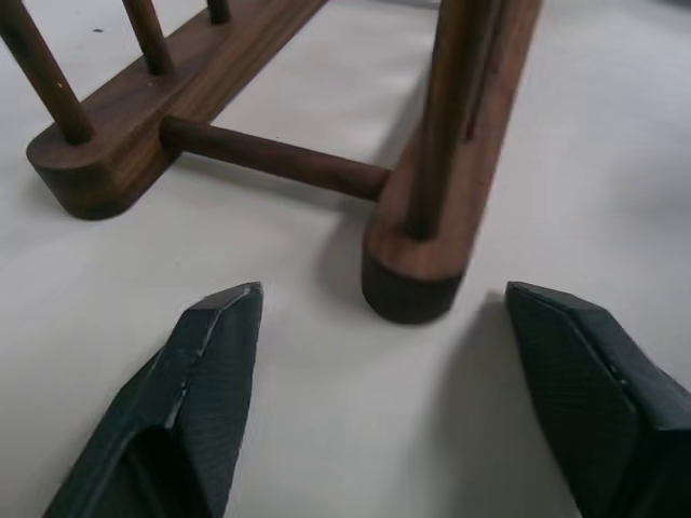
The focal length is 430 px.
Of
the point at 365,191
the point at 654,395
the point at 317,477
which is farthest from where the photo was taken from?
the point at 365,191

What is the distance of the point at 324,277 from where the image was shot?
0.111m

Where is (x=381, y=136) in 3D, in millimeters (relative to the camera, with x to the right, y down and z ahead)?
(12, -43, 147)

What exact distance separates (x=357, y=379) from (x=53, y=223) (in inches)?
3.93

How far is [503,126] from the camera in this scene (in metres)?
0.123

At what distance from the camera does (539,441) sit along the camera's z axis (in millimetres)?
85

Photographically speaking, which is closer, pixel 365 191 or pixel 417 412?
pixel 417 412

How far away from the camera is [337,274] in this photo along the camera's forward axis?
4.40 inches

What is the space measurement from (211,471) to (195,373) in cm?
1.7

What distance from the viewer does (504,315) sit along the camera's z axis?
0.104 meters

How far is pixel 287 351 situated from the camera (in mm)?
99

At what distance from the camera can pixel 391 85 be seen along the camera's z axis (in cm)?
16.8

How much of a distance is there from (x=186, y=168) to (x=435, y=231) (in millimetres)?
88

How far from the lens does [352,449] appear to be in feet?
0.280

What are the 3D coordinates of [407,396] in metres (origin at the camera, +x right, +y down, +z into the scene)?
(0.013, 0.029, 0.092)

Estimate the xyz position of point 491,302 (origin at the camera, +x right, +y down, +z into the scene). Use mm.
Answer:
(36, 10, 106)

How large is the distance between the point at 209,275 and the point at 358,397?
0.164 ft

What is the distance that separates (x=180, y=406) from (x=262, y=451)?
0.031 m

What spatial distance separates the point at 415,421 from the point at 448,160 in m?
0.053

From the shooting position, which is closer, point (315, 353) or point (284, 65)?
point (315, 353)

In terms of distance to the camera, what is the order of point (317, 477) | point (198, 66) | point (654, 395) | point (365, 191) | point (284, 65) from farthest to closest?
point (284, 65) → point (198, 66) → point (365, 191) → point (317, 477) → point (654, 395)

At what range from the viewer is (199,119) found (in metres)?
0.148
